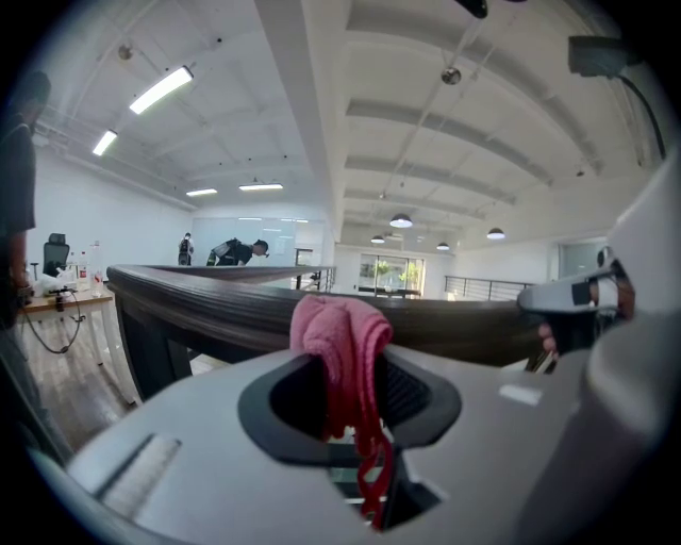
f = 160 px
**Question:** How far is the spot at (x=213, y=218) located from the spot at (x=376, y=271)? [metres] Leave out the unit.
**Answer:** 6.608

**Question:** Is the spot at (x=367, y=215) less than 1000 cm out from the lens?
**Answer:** yes

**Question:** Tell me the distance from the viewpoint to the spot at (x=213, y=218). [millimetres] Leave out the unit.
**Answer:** 4325

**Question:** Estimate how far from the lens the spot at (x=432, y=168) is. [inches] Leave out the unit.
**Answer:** 132.8

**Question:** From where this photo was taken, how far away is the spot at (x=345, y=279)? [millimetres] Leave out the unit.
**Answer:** 7139

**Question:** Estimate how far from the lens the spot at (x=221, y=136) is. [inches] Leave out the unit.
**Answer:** 95.8

